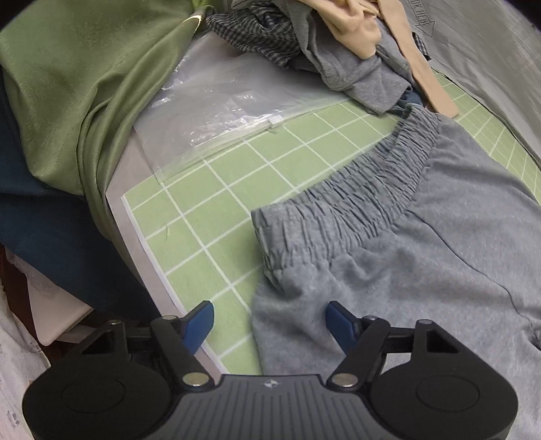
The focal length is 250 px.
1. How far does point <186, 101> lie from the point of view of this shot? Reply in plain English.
I'd say 26.5 cm.
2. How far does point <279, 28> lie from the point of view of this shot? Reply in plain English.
Somewhere near 26.9 cm.
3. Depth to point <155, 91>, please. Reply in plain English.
Close to 25.6 cm.
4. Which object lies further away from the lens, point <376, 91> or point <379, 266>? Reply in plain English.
Point <376, 91>, I'd say.
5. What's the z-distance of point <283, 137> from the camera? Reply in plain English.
24.3 cm.
